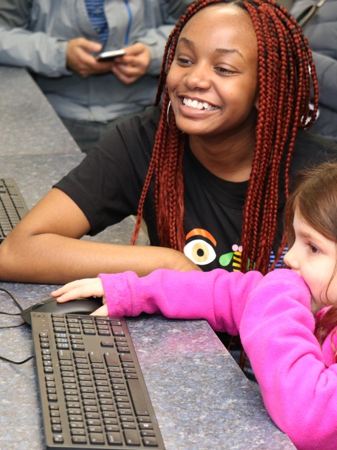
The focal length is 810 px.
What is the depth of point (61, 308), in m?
1.215
